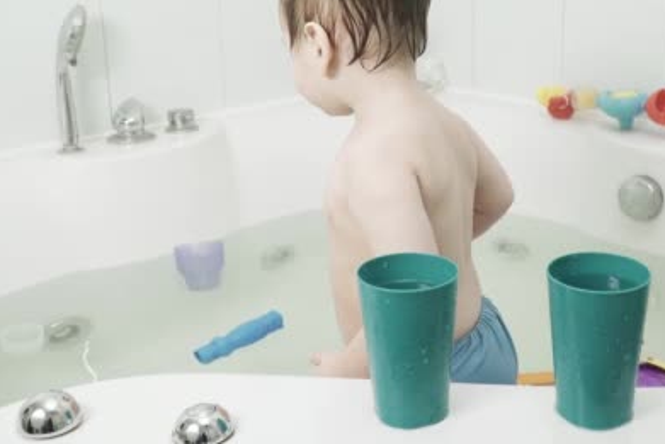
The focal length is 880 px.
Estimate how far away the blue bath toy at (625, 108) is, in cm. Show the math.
Endpoints: (595, 101), (647, 101)
Actual size ≈ 10.1 cm
Size in the image = 647 - 595 = 52 px
Distance from the camera = focal length × actual size / size in the image = 880 × 10.1 / 52 = 170.9 cm
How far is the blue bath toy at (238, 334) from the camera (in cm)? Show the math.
Endpoints: (196, 359), (283, 316)
Actual size ≈ 12.0 cm
Size in the image = √((283 - 196)² + (359 - 316)²) = 97 px
Distance from the camera = focal length × actual size / size in the image = 880 × 12.0 / 97 = 108.9 cm
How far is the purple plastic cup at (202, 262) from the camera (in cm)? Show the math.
Endpoints: (174, 262), (224, 262)
Actual size ≈ 9.2 cm
Size in the image = 224 - 174 = 50 px
Distance from the camera = focal length × actual size / size in the image = 880 × 9.2 / 50 = 161.9 cm
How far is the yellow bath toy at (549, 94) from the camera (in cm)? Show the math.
Endpoints: (539, 104), (566, 87)
Actual size ≈ 6.8 cm
Size in the image = √((566 - 539)² + (104 - 87)²) = 32 px
Distance from the camera = focal length × actual size / size in the image = 880 × 6.8 / 32 = 187.0 cm
